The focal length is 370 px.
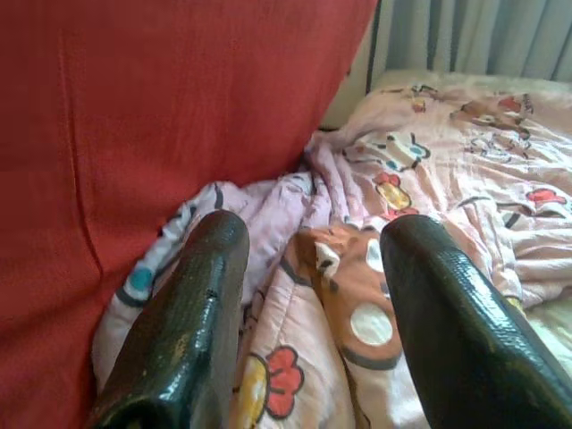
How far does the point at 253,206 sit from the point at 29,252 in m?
0.306

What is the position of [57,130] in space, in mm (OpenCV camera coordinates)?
(-134, -49, 207)

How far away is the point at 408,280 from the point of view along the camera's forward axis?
3.36 inches

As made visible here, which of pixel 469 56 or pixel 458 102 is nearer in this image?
pixel 458 102

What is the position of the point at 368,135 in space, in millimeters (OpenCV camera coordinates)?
(192, -190, 860)

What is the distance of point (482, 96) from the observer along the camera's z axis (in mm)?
1057

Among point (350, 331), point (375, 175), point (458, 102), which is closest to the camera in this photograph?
point (350, 331)

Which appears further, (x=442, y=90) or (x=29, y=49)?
(x=442, y=90)

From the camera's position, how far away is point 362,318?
0.356 meters

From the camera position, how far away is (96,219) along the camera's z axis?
0.274 metres

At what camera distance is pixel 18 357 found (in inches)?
9.82

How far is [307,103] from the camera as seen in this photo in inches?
24.84

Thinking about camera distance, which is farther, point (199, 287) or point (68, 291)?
point (68, 291)

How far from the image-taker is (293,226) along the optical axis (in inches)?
18.92

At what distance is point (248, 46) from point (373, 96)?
0.850m

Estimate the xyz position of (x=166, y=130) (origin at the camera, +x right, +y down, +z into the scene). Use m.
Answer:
(-0.107, -0.074, 0.313)

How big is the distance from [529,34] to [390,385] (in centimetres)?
141.1

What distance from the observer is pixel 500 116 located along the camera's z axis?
95.7 centimetres

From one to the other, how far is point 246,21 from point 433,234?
0.317 m

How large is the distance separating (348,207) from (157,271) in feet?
1.049

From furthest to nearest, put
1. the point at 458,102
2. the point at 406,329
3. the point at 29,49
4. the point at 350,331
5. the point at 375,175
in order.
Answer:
the point at 458,102 > the point at 375,175 > the point at 350,331 > the point at 29,49 > the point at 406,329

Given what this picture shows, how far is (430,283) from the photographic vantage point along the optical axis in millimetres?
72

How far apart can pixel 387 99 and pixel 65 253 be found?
3.286 feet
